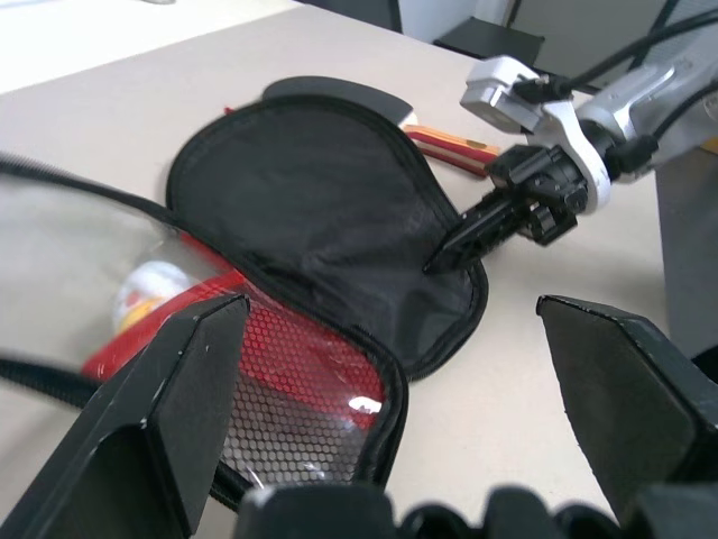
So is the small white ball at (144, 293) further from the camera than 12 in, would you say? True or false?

false

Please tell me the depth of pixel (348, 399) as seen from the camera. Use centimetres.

22.3 cm

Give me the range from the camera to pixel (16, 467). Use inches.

7.5 in

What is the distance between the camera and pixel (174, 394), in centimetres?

6.4 cm

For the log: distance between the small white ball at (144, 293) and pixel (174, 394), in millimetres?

178 mm

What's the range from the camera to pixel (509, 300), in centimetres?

30.8 cm

